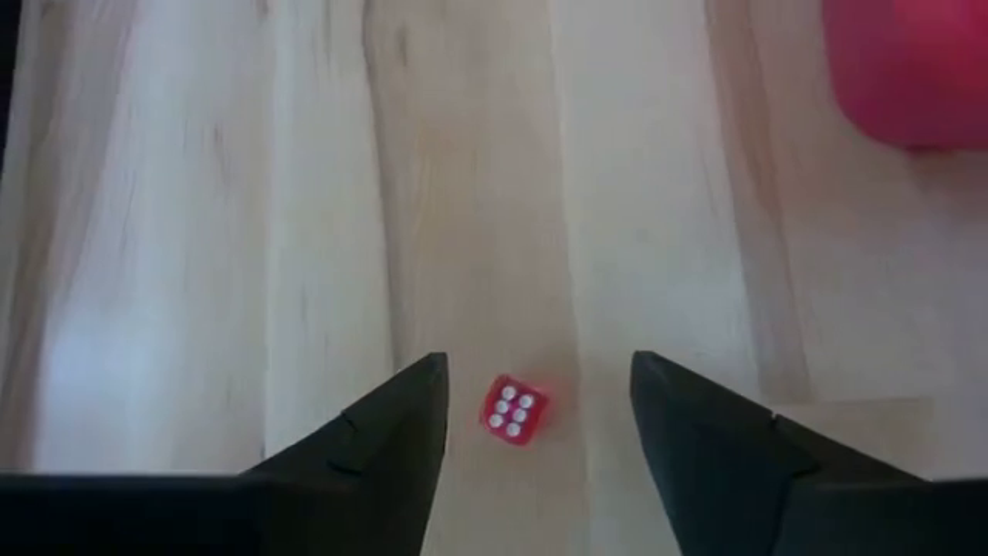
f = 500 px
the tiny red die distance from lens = 5 in
